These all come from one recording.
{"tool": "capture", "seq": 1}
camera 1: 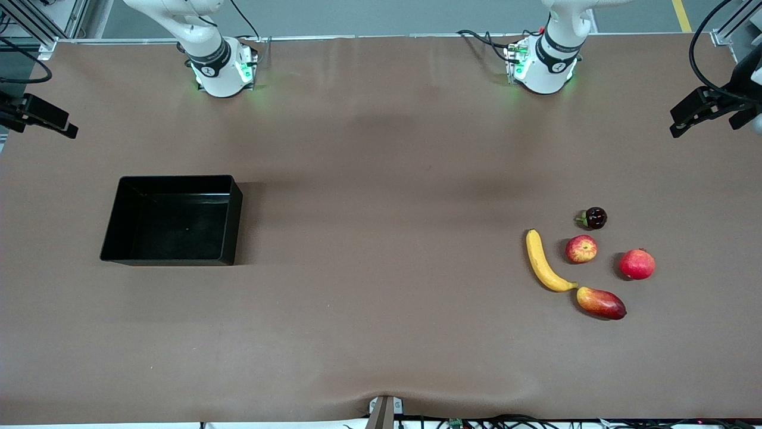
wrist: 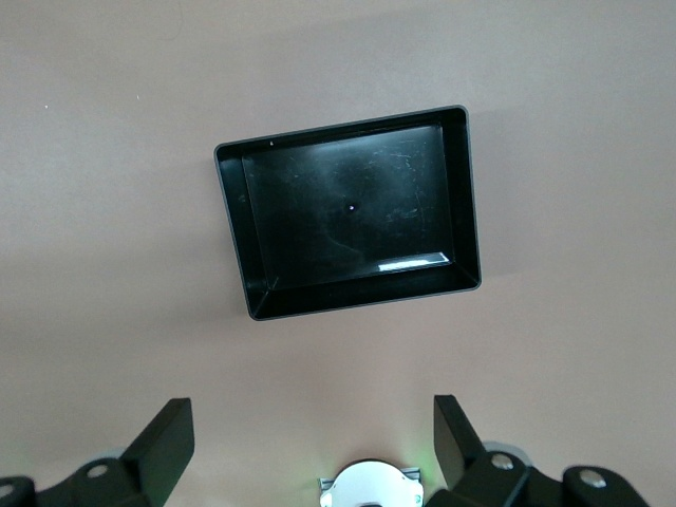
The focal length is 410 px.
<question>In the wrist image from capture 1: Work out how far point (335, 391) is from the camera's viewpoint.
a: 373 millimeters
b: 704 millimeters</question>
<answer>b: 704 millimeters</answer>
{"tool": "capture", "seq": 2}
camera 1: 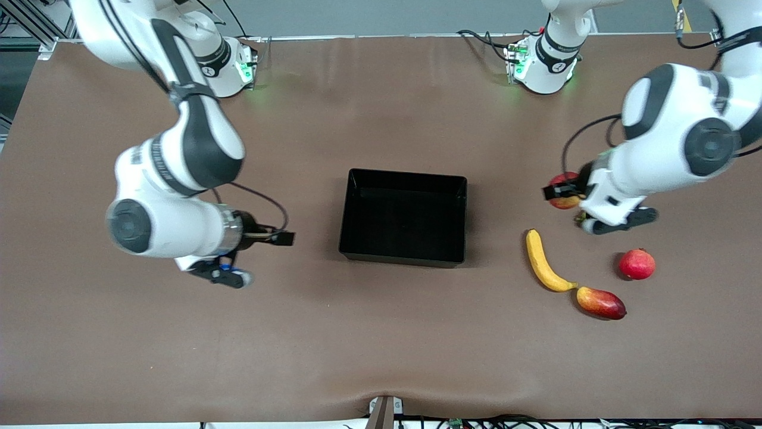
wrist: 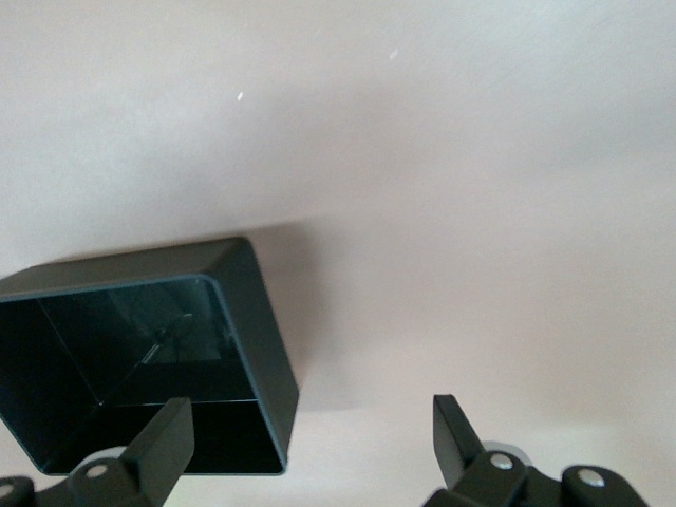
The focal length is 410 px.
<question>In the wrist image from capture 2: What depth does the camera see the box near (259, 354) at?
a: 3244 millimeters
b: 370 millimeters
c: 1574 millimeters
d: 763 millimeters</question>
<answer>b: 370 millimeters</answer>
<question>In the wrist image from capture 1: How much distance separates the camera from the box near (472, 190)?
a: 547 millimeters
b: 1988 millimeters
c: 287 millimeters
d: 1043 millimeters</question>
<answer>a: 547 millimeters</answer>
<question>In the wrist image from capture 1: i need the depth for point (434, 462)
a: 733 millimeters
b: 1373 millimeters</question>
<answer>a: 733 millimeters</answer>
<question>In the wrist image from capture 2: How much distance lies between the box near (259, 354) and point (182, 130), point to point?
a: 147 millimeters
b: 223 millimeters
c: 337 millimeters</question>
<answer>b: 223 millimeters</answer>
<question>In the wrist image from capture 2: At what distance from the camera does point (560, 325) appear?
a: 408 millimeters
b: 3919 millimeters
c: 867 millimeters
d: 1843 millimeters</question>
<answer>a: 408 millimeters</answer>
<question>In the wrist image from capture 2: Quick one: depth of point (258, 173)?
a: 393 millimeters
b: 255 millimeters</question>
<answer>a: 393 millimeters</answer>
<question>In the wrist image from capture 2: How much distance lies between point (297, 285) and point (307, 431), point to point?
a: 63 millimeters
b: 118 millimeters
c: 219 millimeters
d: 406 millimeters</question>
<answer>c: 219 millimeters</answer>
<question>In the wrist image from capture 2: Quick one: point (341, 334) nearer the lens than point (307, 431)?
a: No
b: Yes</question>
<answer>b: Yes</answer>
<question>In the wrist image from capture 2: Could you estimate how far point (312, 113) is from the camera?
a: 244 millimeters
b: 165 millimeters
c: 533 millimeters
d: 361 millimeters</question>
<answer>d: 361 millimeters</answer>
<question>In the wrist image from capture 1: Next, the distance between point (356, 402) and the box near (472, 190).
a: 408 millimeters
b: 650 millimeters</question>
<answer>a: 408 millimeters</answer>
